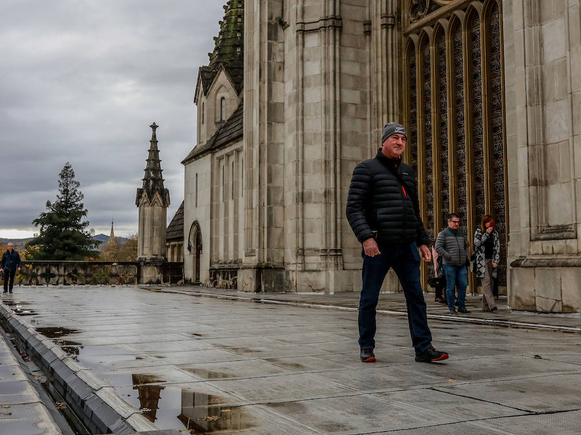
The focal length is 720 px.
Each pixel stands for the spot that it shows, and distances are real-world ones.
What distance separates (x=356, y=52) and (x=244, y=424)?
16764 mm

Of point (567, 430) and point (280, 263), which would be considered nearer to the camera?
point (567, 430)

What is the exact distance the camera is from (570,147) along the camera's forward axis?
10.6 m

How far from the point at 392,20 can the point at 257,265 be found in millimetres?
7498

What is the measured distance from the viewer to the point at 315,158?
1906 centimetres

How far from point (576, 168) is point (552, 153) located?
1.86 feet

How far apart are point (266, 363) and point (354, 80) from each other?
47.9 ft

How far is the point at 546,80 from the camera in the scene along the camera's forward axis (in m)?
11.0

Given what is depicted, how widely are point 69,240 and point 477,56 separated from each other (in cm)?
5308

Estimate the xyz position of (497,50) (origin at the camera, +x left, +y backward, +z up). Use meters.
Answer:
(-4.50, -15.67, 3.64)

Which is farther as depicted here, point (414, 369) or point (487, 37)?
point (487, 37)

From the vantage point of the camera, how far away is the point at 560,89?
35.3ft

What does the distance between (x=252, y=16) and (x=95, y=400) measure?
738 inches

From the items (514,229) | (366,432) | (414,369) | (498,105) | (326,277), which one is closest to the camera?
(366,432)

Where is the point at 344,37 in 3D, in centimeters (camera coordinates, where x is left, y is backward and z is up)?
(-144, -1913, 481)

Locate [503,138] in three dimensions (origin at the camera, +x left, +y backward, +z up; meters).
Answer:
(-4.45, -15.08, 1.65)

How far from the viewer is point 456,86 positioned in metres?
16.9

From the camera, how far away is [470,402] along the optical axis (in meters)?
3.95

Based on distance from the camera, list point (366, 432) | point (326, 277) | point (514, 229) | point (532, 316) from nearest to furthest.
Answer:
point (366, 432), point (532, 316), point (514, 229), point (326, 277)

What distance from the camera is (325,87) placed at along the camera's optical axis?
1890cm

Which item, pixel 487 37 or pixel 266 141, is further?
pixel 266 141

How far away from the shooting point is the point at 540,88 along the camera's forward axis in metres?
11.1

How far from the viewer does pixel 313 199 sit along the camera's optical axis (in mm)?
19076
